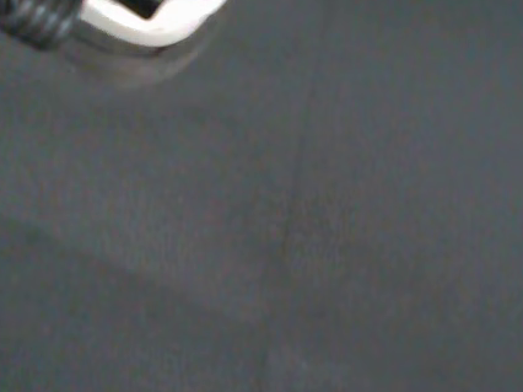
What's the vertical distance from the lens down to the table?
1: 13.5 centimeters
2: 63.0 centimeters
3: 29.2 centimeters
3
